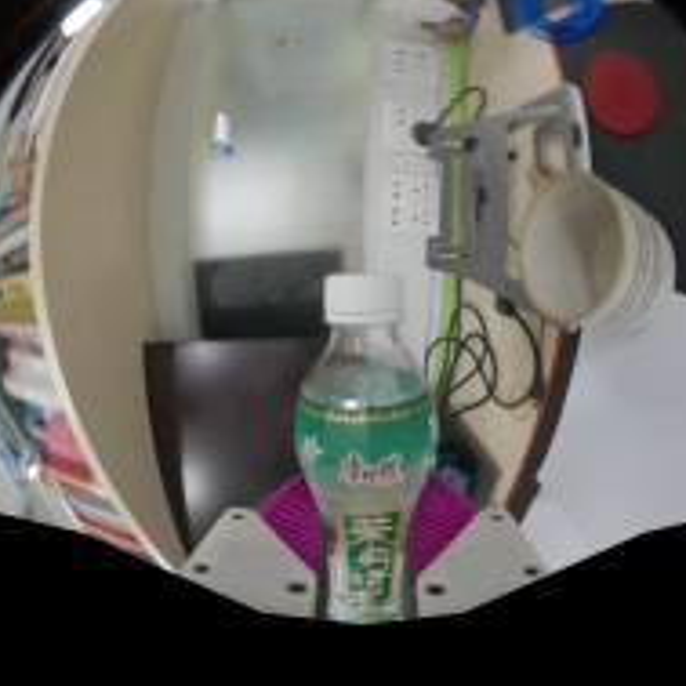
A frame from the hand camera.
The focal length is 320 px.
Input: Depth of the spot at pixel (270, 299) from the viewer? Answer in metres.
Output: Estimated at 0.466 metres.
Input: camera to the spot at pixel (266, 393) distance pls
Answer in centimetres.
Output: Looks like 40.2 centimetres.
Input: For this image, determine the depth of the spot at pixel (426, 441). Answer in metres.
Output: I'd estimate 0.102 metres.
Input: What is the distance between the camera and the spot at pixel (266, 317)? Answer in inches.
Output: Maybe 18.7 inches.
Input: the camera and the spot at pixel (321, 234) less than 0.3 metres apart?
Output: nope
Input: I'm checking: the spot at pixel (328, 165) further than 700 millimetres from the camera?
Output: nope
